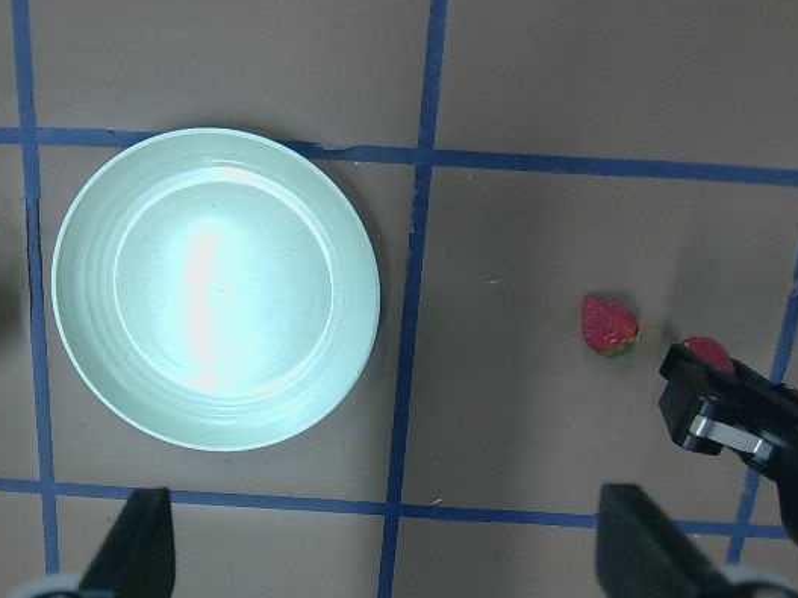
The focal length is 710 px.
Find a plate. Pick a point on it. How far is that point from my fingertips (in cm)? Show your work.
Where the fingertips would meet: at (383, 501), depth ~ 15.9 cm
Plate: at (215, 271), depth ~ 43.4 cm
Ahead = object depth - fingertip depth = 43.4 - 15.9 = 27.5 cm
Right of the fingertips ~ -8.3 cm
Down from the fingertips ~ -7.4 cm
Straight-line distance = sqrt(ahead**2 + right**2 + down**2) = sqrt(27.5**2 + (-8.3)**2 + (-7.4)**2) = 29.7 cm
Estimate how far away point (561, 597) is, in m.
0.500
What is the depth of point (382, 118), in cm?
41.4
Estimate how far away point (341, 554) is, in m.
0.494
